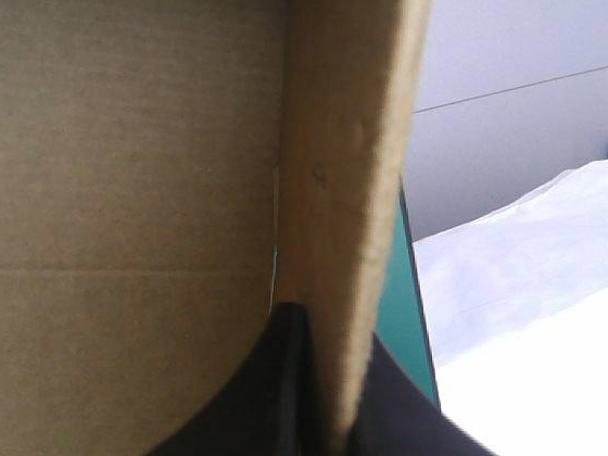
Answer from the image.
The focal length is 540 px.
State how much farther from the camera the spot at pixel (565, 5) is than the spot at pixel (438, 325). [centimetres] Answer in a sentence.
The front-to-back separation from the spot at pixel (438, 325) back to the spot at pixel (565, 5) is 20.2 cm.

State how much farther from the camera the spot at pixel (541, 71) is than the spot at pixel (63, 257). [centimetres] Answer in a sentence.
The front-to-back separation from the spot at pixel (63, 257) back to the spot at pixel (541, 71) is 38.6 cm.

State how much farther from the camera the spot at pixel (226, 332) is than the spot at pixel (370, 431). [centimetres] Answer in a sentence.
The front-to-back separation from the spot at pixel (370, 431) back to the spot at pixel (226, 332) is 10.6 cm.

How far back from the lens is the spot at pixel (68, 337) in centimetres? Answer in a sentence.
Seen from the camera, the spot at pixel (68, 337) lies at a depth of 17.0 cm.

